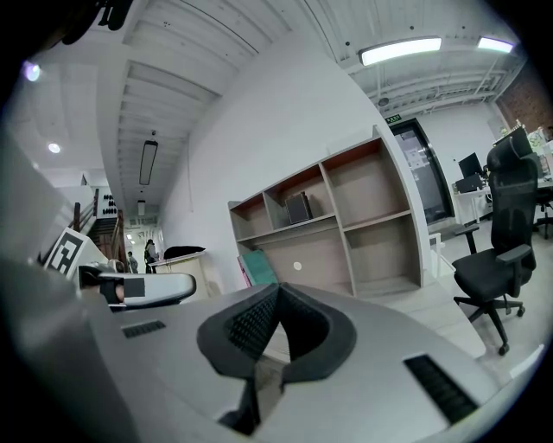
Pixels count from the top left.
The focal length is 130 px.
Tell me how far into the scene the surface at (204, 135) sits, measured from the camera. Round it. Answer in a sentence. The depth is 133 cm.
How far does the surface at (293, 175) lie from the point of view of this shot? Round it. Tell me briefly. 55 cm.
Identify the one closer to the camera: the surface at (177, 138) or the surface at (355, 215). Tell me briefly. The surface at (355, 215), by the look of it.
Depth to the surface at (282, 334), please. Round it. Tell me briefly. Roughly 34 cm.
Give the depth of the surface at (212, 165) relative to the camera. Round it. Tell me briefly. About 118 cm from the camera.
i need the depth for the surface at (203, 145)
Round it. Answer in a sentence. Its depth is about 132 cm.
